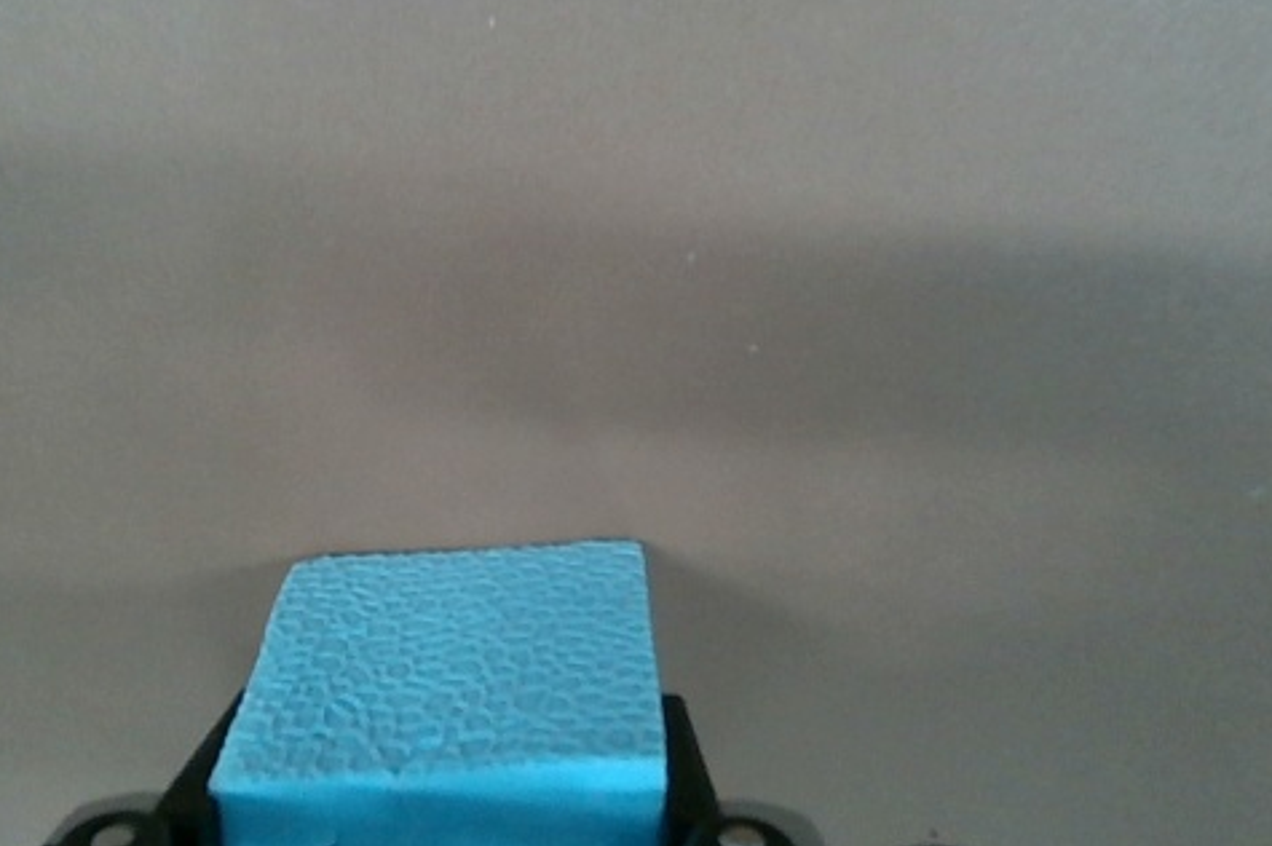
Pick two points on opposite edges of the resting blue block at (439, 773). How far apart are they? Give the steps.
Actual span ~ 5.5 cm
Edges: (215, 773), (665, 773)
Span in the image = 665 - 215 = 450 px
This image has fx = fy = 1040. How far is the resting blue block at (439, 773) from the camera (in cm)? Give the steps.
Distance = focal length * actual span / span in the image = 1040 * 5.5 / 450 = 12.7 cm
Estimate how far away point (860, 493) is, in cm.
17.0
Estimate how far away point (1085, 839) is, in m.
0.187
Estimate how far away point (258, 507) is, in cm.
17.4
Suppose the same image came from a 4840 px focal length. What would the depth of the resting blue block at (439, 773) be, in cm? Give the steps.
Distance = focal length * actual span / span in the image = 4840 * 5.5 / 450 = 59.2 cm
